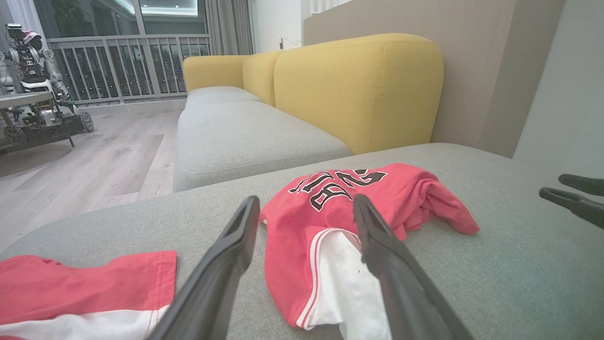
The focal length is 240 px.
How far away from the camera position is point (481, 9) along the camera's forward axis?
0.655 m

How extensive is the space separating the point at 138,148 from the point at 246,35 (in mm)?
2418

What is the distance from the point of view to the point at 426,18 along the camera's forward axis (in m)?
0.832

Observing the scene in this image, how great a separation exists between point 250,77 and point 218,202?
2.169m

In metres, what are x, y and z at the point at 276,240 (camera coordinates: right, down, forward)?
(-0.027, 0.073, 0.250)

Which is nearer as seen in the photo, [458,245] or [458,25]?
[458,245]

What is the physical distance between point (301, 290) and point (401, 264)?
180mm

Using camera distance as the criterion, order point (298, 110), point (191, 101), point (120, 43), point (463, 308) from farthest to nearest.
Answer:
1. point (120, 43)
2. point (191, 101)
3. point (298, 110)
4. point (463, 308)

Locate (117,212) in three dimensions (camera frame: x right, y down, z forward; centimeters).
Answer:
(-31.9, 7.4, 40.6)

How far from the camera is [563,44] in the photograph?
64.7 centimetres

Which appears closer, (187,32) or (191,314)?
(191,314)

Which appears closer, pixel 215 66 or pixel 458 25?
pixel 458 25

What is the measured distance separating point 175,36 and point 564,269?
13.935 feet

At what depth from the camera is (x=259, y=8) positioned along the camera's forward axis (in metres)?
2.862

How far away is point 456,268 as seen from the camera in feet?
0.901

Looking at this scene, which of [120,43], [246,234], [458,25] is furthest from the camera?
[120,43]

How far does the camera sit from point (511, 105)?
70.7cm

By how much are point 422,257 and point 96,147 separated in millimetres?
2505

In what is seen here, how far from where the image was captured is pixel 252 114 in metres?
1.118

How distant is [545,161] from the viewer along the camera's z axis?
747 mm

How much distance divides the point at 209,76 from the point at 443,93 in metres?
2.549

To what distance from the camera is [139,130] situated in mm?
2401

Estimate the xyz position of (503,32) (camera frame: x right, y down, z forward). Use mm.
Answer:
(549, -374, 610)
